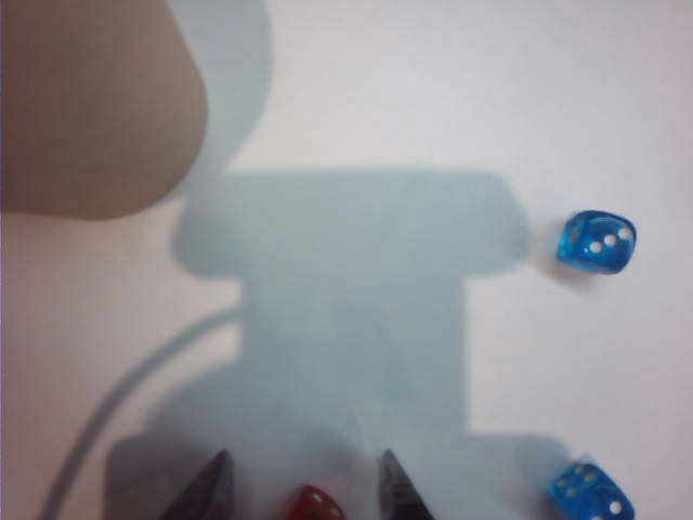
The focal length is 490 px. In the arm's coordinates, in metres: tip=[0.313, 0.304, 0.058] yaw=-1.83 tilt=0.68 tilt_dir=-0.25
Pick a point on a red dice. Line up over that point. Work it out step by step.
Red dice: pixel (314, 504)
Going straight down, the gripper lands at: (316, 426)
Gap right in the picture ≈ 0.000 m
Gap up in the picture ≈ -0.016 m
Picture right, in the arm's axes = (cos(yaw), sin(yaw)) = (cos(-1.83), sin(-1.83)) = (-0.256, -0.967)
Picture up, in the arm's axes = (-sin(yaw), cos(yaw)) = (0.967, -0.256)
Move = gap right * picture right + gap up * picture up = 0.000 * (-0.256, -0.967) + (-0.016) * (0.967, -0.256) = (-0.015, 0.004) m
Target = tip + move = (0.313, 0.304) + (-0.015, 0.004) = (0.298, 0.308) m
Length of the move = sqrt((-0.015)^2 + 0.004^2) = 0.016 m
Already lined up (within 0.02 m)? 0.016 < 0.02, so yes
